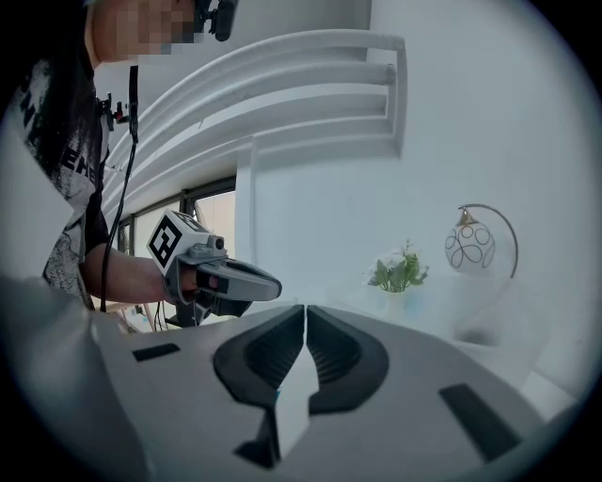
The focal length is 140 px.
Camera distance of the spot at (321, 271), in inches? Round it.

Roughly 30 in.

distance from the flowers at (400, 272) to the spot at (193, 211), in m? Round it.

Roughly 1.84 m in a straight line.

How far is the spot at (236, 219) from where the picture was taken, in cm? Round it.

Looks like 81 cm.

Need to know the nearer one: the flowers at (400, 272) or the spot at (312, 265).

That's the flowers at (400, 272).

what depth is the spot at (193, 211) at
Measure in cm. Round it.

134 cm from the camera.

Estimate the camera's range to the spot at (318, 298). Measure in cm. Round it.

Roughly 75 cm from the viewpoint.

